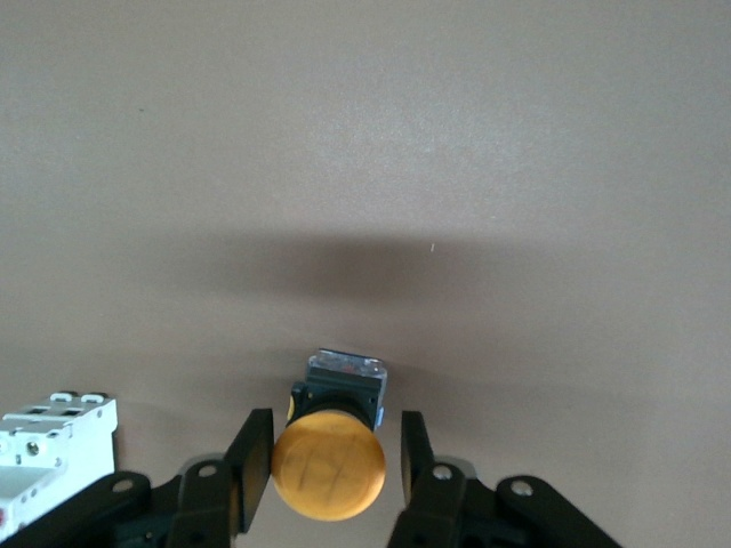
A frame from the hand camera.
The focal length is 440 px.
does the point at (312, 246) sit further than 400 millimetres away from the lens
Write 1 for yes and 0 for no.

0

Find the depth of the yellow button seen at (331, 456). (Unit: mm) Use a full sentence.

In camera coordinates, the yellow button seen at (331, 456) has a depth of 137 millimetres.

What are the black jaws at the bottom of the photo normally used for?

They are used for gripping and holding objects.

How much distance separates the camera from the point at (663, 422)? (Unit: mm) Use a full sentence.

From the lens, the point at (663, 422) is about 212 millimetres away.

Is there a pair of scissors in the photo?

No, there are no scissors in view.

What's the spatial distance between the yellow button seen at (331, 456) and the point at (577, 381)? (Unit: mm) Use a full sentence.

As the crow flies, the yellow button seen at (331, 456) to the point at (577, 381) is 135 millimetres.

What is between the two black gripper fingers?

The round yellow-orange button

